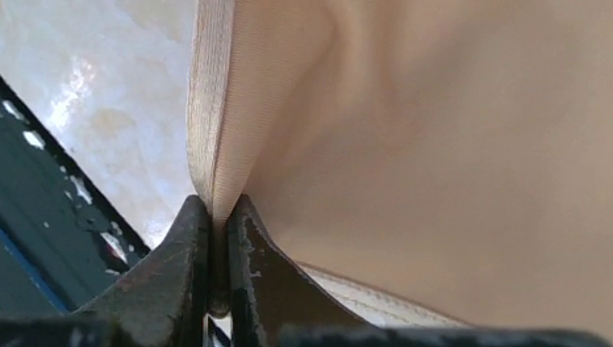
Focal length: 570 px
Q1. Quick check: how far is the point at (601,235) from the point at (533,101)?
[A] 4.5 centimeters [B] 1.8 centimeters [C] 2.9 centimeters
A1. A

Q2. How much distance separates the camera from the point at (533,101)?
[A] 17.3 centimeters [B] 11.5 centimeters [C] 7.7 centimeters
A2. A

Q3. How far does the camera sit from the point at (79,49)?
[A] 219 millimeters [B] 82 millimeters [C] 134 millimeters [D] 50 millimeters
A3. A

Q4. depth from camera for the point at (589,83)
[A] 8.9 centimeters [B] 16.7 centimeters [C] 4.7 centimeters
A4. B

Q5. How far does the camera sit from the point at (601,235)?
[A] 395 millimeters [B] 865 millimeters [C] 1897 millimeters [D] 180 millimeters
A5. D

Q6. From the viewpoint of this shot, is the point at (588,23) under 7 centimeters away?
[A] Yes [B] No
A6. B

